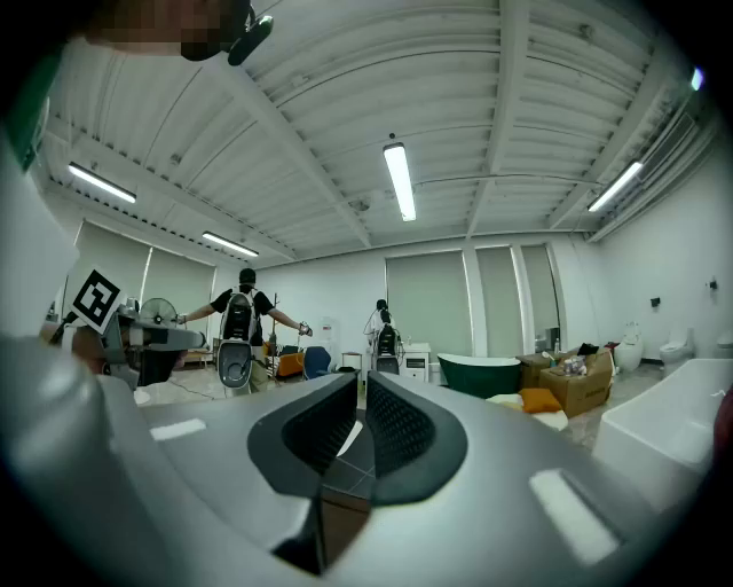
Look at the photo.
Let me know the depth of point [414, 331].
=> 311 cm
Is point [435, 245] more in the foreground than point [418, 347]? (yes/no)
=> no
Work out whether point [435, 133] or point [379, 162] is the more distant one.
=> point [379, 162]
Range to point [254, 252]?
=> 335 cm
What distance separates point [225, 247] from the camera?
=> 372 cm
